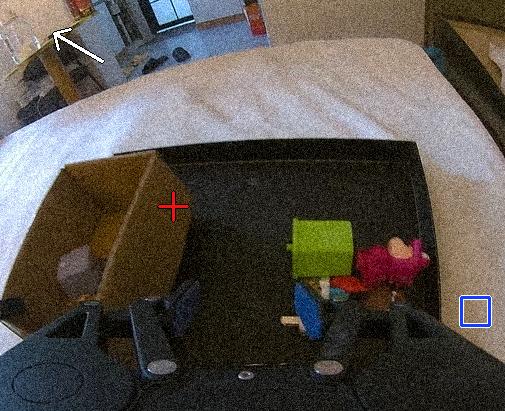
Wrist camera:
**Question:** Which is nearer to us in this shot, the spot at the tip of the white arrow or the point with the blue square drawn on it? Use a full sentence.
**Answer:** That's the point with the blue square drawn on it.

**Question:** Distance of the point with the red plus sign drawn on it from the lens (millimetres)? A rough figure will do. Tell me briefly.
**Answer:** It's about 250 millimetres away.

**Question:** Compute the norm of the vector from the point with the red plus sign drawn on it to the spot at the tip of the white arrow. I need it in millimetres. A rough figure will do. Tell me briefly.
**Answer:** 1792 millimetres or so.

